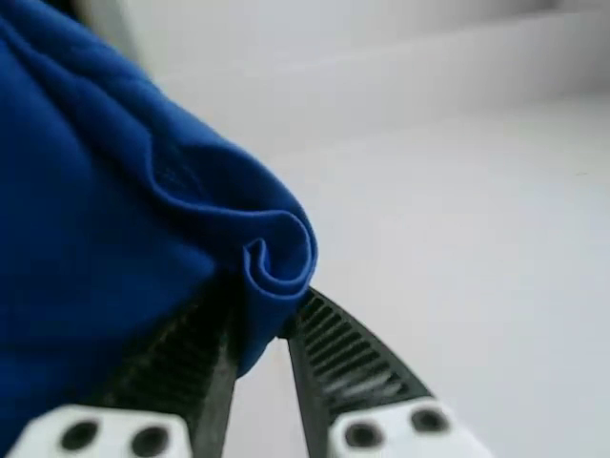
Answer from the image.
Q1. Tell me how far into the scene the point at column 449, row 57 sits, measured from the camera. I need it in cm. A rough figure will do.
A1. 109

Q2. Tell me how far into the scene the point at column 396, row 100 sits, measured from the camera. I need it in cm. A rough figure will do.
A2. 116

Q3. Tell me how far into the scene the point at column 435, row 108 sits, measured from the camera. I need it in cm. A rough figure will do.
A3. 116

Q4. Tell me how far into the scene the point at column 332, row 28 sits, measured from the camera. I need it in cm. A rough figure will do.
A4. 110

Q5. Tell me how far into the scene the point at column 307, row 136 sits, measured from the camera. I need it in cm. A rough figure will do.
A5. 122

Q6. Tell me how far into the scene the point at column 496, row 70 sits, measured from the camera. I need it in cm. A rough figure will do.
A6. 111

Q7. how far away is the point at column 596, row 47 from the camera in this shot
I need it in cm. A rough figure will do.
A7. 108

